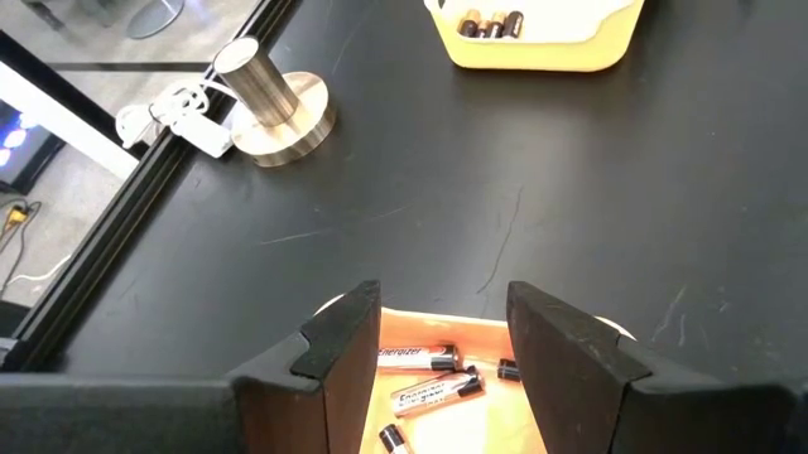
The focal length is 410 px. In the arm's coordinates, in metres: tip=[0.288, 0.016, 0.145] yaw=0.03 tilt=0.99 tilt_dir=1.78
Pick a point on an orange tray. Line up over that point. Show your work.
Orange tray: at (484, 424)
Where the gripper would land: (499, 413)
Gap right in the picture ≈ -0.008 m
Gap up in the picture ≈ -0.005 m
Picture right, in the arm's axes = (cos(yaw), sin(yaw)) = (cos(0.03), sin(0.03)) = (1.000, 0.030)
Picture up, in the arm's axes = (-sin(yaw), cos(yaw)) = (-0.030, 1.000)
Move = gap right × picture right + gap up × picture up = -0.008 × (1.000, 0.030) + (-0.005) × (-0.030, 1.000) = (-0.008, -0.005) m
Target = tip + move = (0.288, 0.016) + (-0.008, -0.005) = (0.280, 0.011) m
Length of the move = √((-0.008)² + (-0.005)²) = 0.009 m
Lined up already (within 0.02 m)? 0.009 < 0.02, so yes
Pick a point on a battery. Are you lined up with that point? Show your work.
Battery: at (456, 385)
Where the gripper would land: (499, 413)
Gap right in the picture ≈ -0.021 m
Gap up in the picture ≈ 0.014 m
Picture right, in the arm's axes = (cos(yaw), sin(yaw)) = (cos(0.03), sin(0.03)) = (1.000, 0.030)
Picture up, in the arm's axes = (-sin(yaw), cos(yaw)) = (-0.030, 1.000)
Move = gap right × picture right + gap up × picture up = -0.021 × (1.000, 0.030) + 0.014 × (-0.030, 1.000) = (-0.021, 0.013) m
Target = tip + move = (0.288, 0.016) + (-0.021, 0.013) = (0.267, 0.029) m
Length of the move = √((-0.021)² + 0.013²) = 0.025 m
Lined up (within 0.02 m)? 0.025 ≥ 0.02, so no
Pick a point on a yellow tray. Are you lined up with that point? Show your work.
Yellow tray: at (587, 56)
Where the gripper would land: (499, 413)
Gap right in the picture ≈ 0.111 m
Gap up in the picture ≈ 0.270 m
Picture right, in the arm's axes = (cos(yaw), sin(yaw)) = (cos(0.03), sin(0.03)) = (1.000, 0.030)
Picture up, in the arm's axes = (-sin(yaw), cos(yaw)) = (-0.030, 1.000)
Move = gap right × picture right + gap up × picture up = 0.111 × (1.000, 0.030) + 0.270 × (-0.030, 1.000) = (0.103, 0.273) m
Target = tip + move = (0.288, 0.016) + (0.103, 0.273) = (0.391, 0.289) m
Length of the move = √(0.103² + 0.273²) = 0.292 m
Lined up (within 0.02 m)? 0.292 ≥ 0.02, so no
